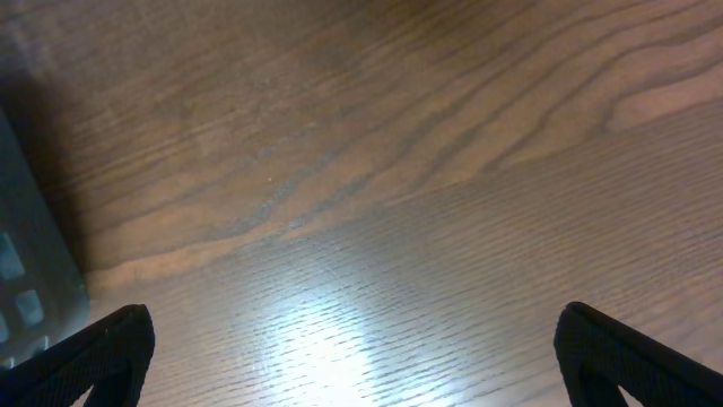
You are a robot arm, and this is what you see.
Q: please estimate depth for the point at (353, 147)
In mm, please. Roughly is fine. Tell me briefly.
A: Roughly 237 millimetres.
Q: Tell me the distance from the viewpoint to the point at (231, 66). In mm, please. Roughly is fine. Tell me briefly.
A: Somewhere near 235 millimetres.
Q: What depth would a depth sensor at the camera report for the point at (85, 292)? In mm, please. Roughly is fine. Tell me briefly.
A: Around 257 millimetres.
